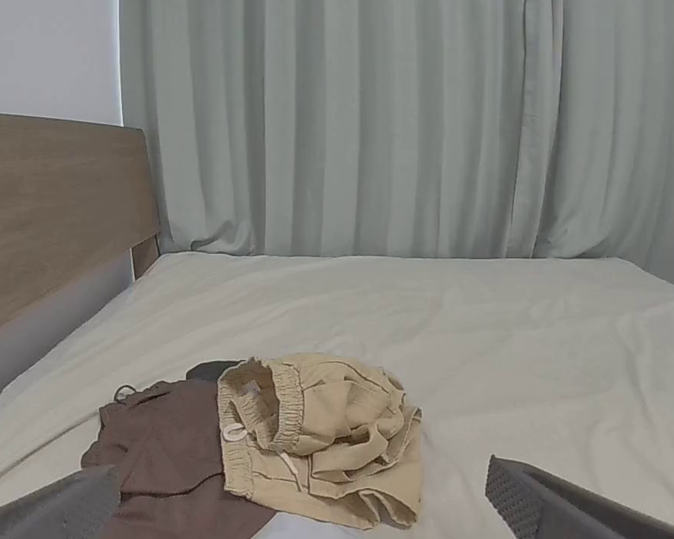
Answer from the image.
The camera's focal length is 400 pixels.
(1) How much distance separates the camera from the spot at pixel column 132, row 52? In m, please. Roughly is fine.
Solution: Roughly 1.17 m.
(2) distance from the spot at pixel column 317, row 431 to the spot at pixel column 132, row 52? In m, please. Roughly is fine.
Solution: Roughly 1.40 m.
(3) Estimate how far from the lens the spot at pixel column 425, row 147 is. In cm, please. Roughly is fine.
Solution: Roughly 144 cm.
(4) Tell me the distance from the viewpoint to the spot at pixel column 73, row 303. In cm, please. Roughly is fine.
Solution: Roughly 87 cm.
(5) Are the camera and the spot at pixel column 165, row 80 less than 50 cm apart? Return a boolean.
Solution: False
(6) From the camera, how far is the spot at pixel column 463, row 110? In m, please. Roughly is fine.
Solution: Roughly 1.40 m.
